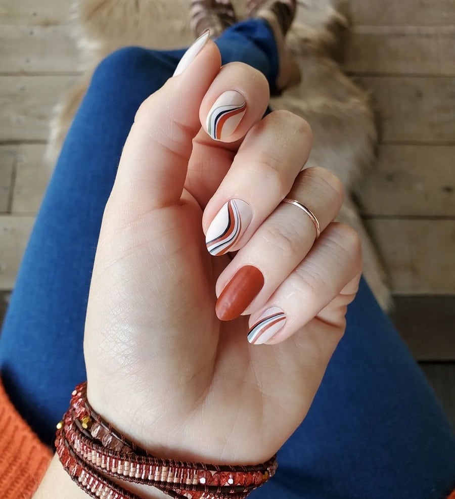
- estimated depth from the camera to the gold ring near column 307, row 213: 0.171 m
